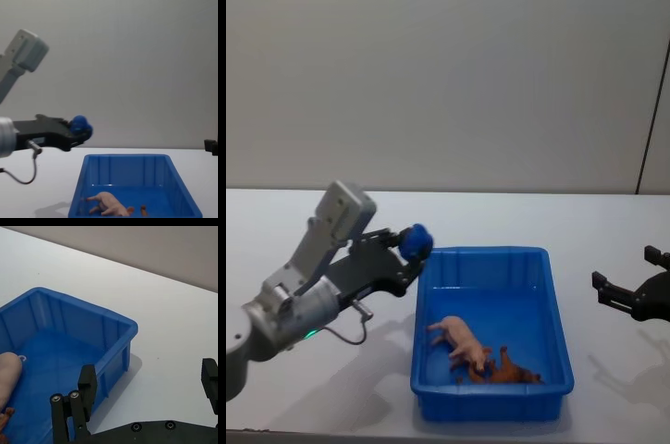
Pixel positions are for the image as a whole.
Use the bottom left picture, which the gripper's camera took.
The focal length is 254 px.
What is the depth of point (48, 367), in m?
0.343
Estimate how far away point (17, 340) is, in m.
0.361
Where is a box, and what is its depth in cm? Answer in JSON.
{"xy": [119, 321], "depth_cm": 32.2}
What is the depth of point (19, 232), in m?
0.754
